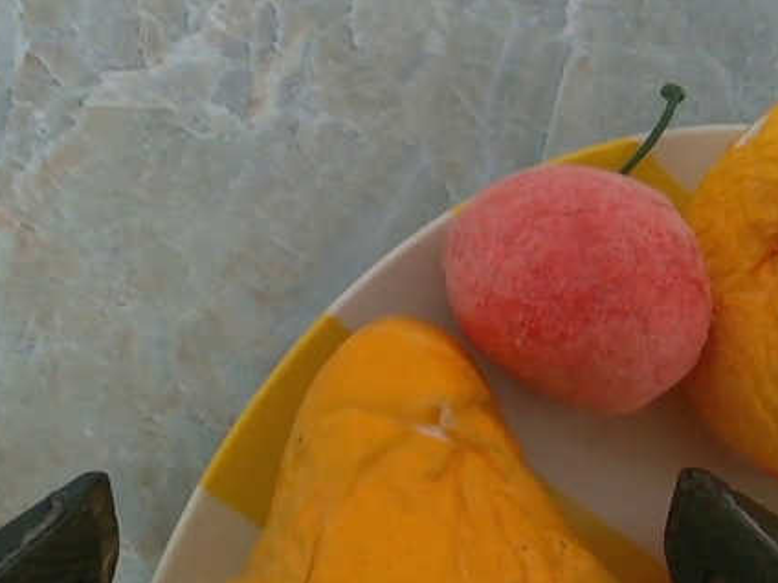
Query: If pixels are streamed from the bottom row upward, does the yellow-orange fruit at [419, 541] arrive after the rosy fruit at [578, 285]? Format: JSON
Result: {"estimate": "no"}
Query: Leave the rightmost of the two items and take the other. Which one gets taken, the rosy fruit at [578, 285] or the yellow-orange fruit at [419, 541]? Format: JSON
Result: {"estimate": "the yellow-orange fruit"}
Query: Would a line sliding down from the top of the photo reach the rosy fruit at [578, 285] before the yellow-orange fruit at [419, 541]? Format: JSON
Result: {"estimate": "yes"}
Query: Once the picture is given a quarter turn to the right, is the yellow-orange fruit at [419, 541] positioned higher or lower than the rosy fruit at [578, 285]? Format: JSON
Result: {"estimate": "higher"}
